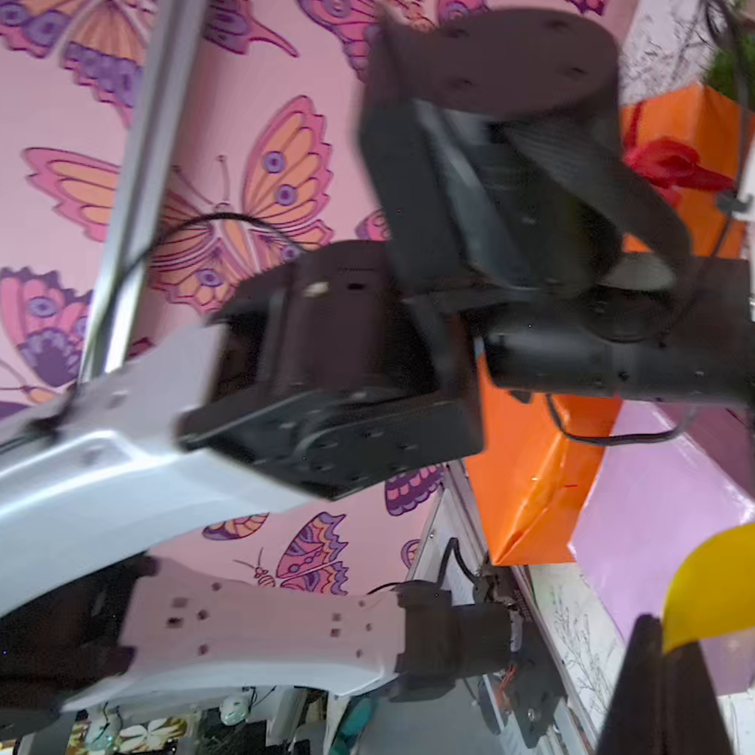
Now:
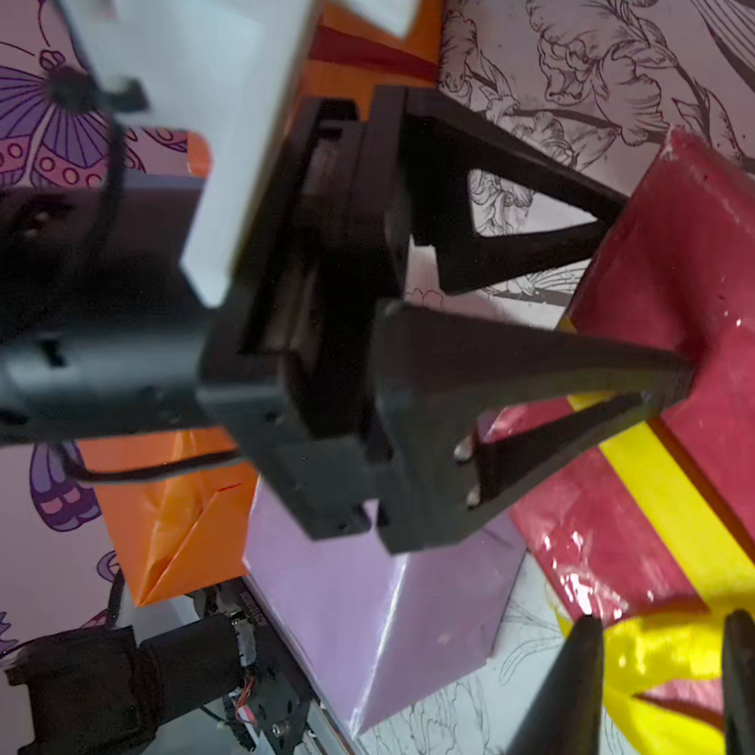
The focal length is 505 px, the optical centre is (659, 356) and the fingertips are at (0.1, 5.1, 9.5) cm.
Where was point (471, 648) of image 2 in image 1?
[743, 666]
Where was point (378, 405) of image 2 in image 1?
out of view
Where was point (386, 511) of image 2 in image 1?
out of view
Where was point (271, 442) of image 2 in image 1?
out of view
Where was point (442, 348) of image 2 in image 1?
out of view
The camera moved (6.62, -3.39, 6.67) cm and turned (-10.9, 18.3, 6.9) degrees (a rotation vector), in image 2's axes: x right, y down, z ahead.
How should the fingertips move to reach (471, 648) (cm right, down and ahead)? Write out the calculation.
Match in image 1: (743, 666)
Lens distortion: small
With the camera's turn undone = (743, 666) rotated by (10.9, -18.3, -6.9) degrees = (608, 542)
Shift in x = 608 - 471 = 137 px
Pixels from centre = 608 - 659 = -51 px
Depth = (focal length * move right - pixels from centre * move ahead) / shift = (505 * 6.62 - (-51) * 6.67) / 137 = (3343.1 - (-340.17)) / 137 = 3683.27 / 137 = 26.9 cm
Right of the camera ≈ -10.0 cm
Down from the camera ≈ 14.5 cm
From the fingertips = (right, down, depth) - fingertips = (-10.0, 14.5, 26.9) - (0.1, 5.1, 9.5) = (-10.1, 9.4, 17.4) cm
Between the fingers? no
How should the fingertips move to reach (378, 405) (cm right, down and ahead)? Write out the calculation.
Match in image 1: out of view, so can't triangulate
Estimated depth ≈ 9.0 cm
Right of the camera = (x - centre x) * depth / focal length = (378 - 659) * 9.0 / 505 = -5.0 cm
Down from the camera = (y - centre y) * depth / focal length = (405 - 356) * 9.0 / 505 = 0.9 cm
From the fingertips = (right, down, depth) - fingertips = (-5.0, 0.9, 9.0) - (0.1, 5.1, 9.5) = (-5.1, -4.2, -0.5) cm
Between the fingers? no
